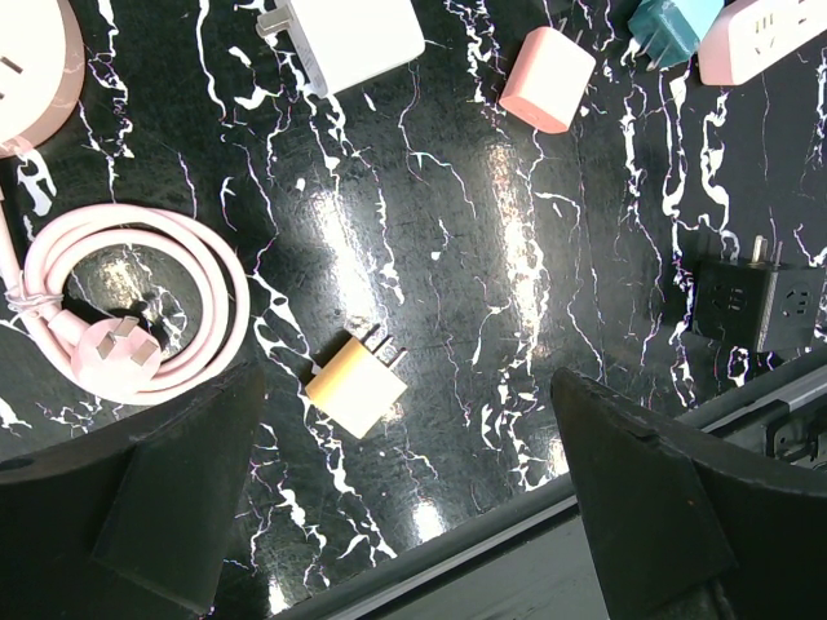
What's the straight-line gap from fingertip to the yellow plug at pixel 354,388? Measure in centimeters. 13.9cm
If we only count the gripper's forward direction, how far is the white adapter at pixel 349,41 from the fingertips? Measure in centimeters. 17.0cm
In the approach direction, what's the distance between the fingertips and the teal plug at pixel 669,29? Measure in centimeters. 24.9cm
